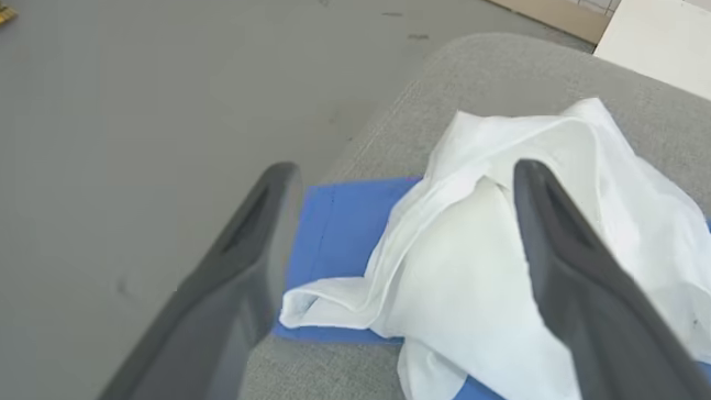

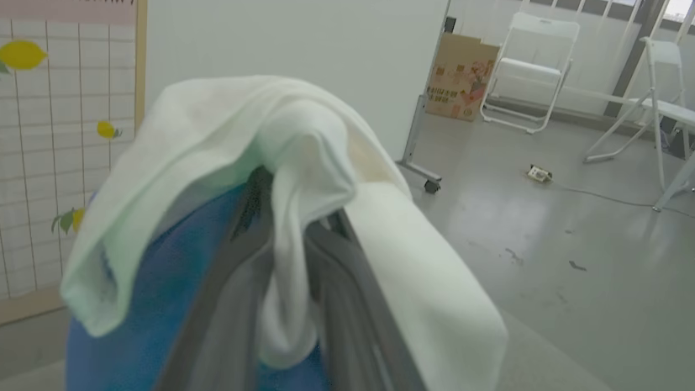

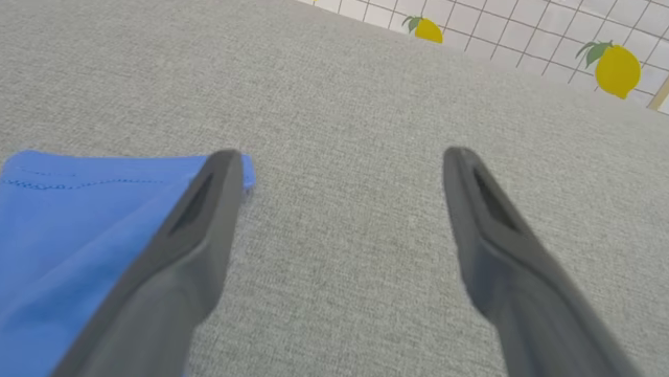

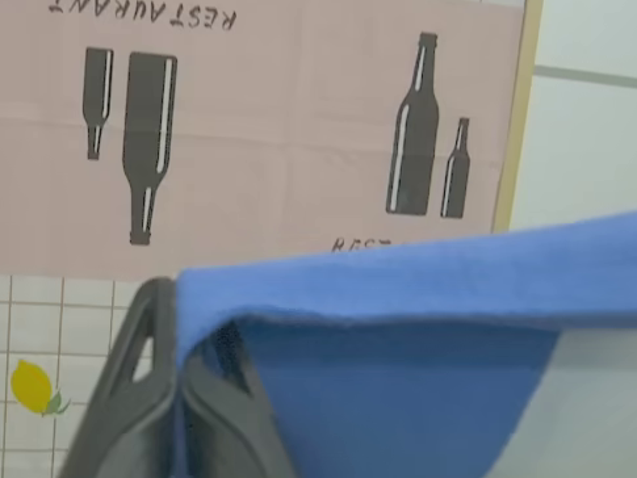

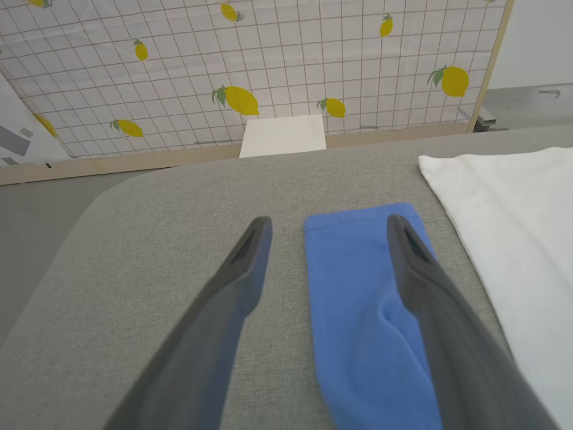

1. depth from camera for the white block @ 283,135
Its depth is about 76.8 centimeters.
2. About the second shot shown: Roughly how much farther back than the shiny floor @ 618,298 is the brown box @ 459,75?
Roughly 139.5 centimeters.
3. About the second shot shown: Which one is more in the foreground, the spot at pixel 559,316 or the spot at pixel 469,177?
Closer: the spot at pixel 559,316
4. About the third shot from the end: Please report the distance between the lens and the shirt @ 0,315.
It's roughly 16.5 centimeters from the lens.
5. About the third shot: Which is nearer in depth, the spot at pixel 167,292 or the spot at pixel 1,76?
Should be the spot at pixel 167,292.
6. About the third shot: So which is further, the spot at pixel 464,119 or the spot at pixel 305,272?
It's the spot at pixel 464,119.
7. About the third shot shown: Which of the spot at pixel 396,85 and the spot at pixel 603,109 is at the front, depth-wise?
The nearer one is the spot at pixel 396,85.
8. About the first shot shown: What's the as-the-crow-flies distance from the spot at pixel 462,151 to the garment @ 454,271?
It comes to 4.8 centimeters.
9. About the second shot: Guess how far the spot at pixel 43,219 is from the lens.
Maybe 69.4 centimeters.
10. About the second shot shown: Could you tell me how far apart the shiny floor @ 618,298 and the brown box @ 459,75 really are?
About 182.7 centimeters, straight-line.
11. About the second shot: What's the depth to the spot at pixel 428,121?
Somewhere near 291.8 centimeters.
